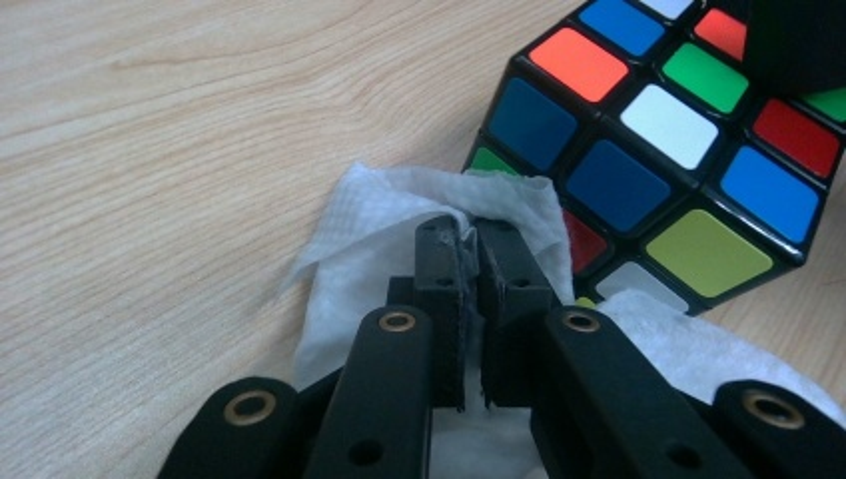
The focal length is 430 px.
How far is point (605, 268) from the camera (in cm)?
9.0
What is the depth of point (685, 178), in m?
0.078
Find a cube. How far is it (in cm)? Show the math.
Pixel: (689, 160)
Edge pixels: (497, 90), (818, 218)
Apparent span = √((818 - 497)² + (218 - 90)²) = 346 px
Real span ≈ 6.3 cm
Depth = focal length × real span / apparent span = 430 × 6.3 / 346 = 7.8 cm
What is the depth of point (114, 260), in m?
0.100
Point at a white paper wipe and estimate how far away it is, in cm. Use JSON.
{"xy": [360, 250], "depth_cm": 9.7}
